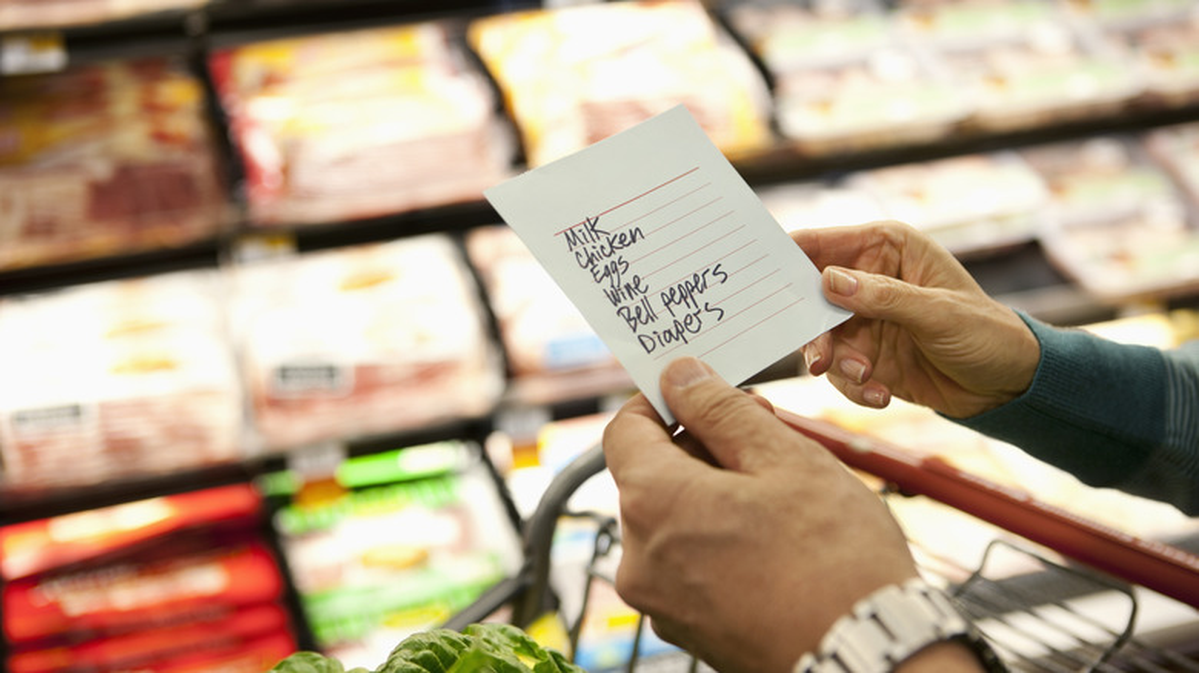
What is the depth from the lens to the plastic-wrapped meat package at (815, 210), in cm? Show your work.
Edges: (759, 192), (886, 217)
True size across the view: about 31.4 cm
Size in the image = sqrt((886 - 759)^2 + (217 - 192)^2) = 129 px
Focal length: about 980 px
Depth = focal length * true size / size in the image = 980 * 31.4 / 129 = 238.5 cm
